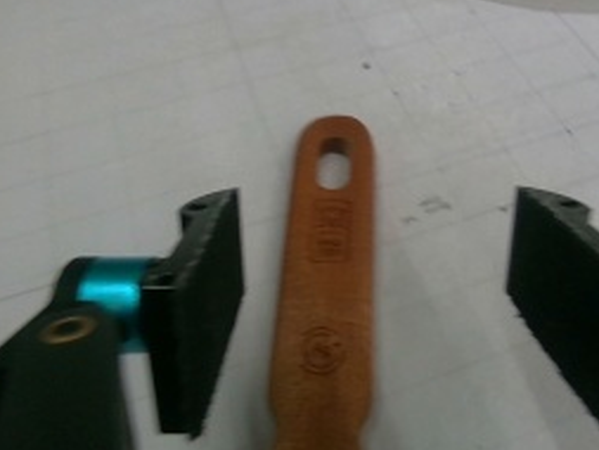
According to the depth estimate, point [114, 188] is 164mm from the camera.
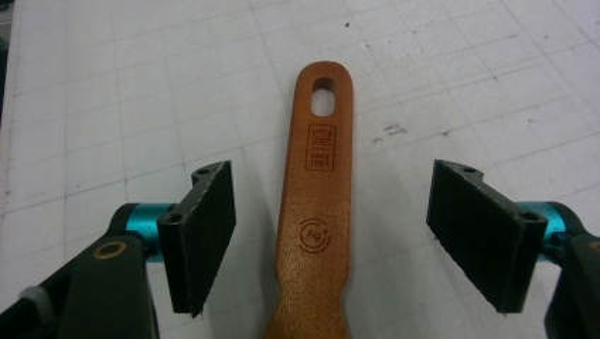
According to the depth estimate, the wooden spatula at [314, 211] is 105mm from the camera.
